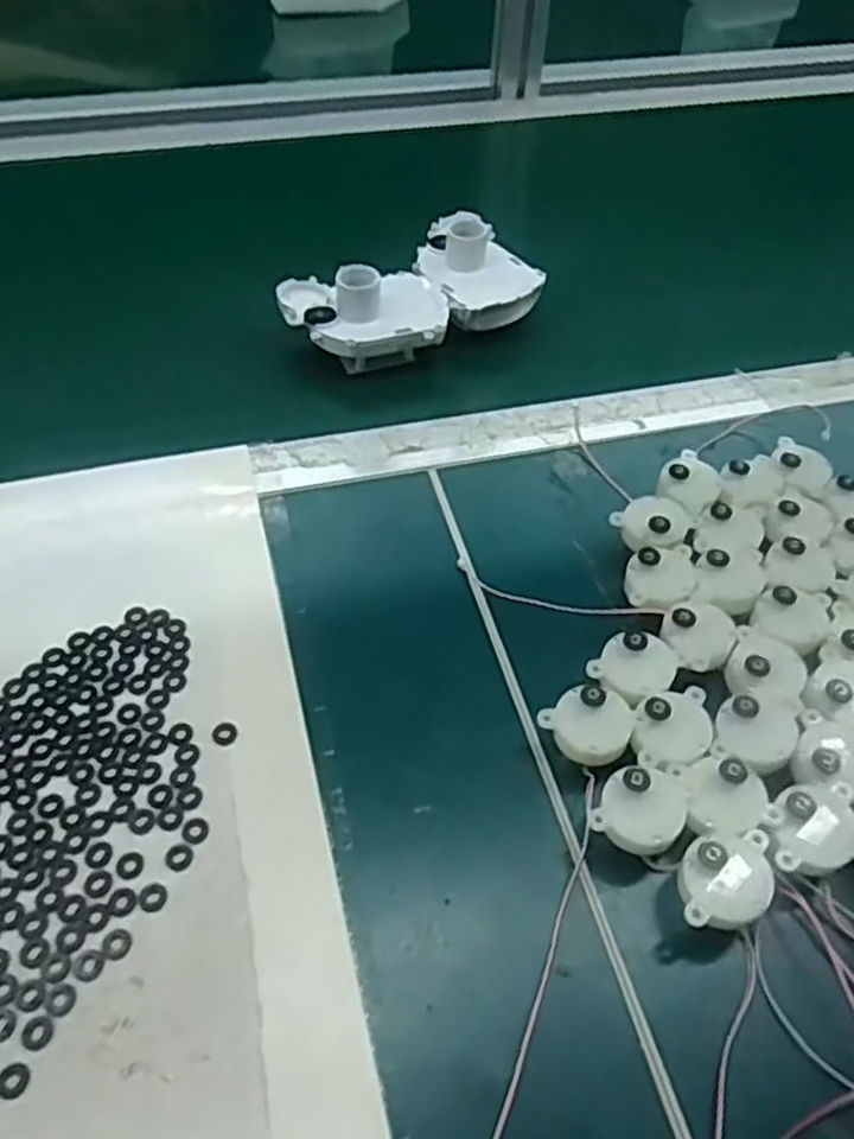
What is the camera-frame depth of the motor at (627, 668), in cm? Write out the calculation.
Edges: (604, 645), (669, 689)
Real span across the line of sight ≈ 3.5 cm
Span in pixels = sqrt((669 - 604)^2 + (689 - 645)^2) = 78 px
Focal length ≈ 810 px
Distance = focal length * real span / span in pixels = 810 * 3.5 / 78 = 36.3 cm
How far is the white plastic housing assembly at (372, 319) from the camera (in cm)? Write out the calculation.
Edges: (290, 326), (443, 293)
Real span across the line of sight ≈ 10.1 cm
Span in pixels = sqrt((443 - 290)^2 + (326 - 293)^2) = 157 px
Distance = focal length * real span / span in pixels = 810 * 10.1 / 157 = 52.1 cm
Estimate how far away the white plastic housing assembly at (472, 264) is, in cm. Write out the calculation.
Edges: (429, 226), (528, 314)
Real span across the line of sight ≈ 9.0 cm
Span in pixels = sqrt((528 - 429)^2 + (314 - 226)^2) = 132 px
Distance = focal length * real span / span in pixels = 810 * 9.0 / 132 = 55.2 cm
